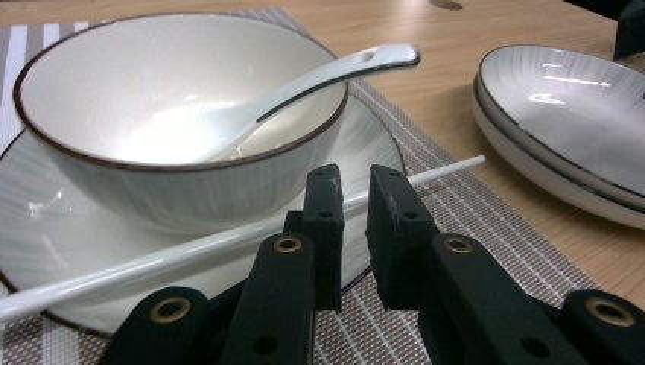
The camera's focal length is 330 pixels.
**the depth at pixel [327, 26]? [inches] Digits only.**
14.2

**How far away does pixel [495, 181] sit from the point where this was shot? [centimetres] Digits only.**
21.2

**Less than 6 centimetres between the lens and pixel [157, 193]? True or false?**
False

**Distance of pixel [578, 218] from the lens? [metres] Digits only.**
0.197

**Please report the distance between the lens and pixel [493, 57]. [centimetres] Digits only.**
24.9

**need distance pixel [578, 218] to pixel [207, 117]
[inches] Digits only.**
8.7

